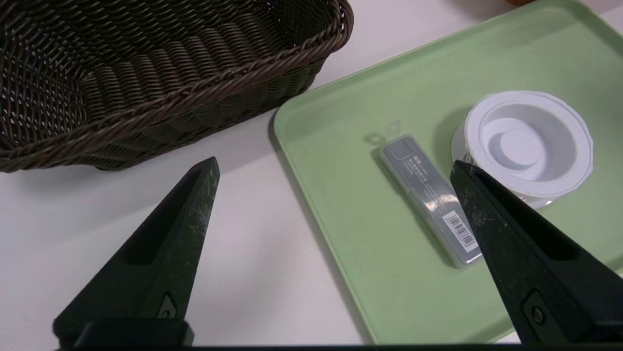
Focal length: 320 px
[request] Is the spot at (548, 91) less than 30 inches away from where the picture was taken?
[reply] yes
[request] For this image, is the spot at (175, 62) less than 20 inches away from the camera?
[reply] yes
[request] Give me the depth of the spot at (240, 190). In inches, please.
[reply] The depth is 11.9 inches.
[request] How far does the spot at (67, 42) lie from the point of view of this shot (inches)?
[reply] The spot at (67, 42) sits about 12.8 inches away.
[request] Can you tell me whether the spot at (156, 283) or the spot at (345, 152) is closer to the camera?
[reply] The spot at (156, 283) is closer to the camera.
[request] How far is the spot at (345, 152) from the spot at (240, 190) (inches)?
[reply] I'd say 4.3 inches.
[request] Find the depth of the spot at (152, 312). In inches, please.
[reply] Around 2.7 inches.
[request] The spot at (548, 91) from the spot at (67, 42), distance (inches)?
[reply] Straight line: 19.9 inches.
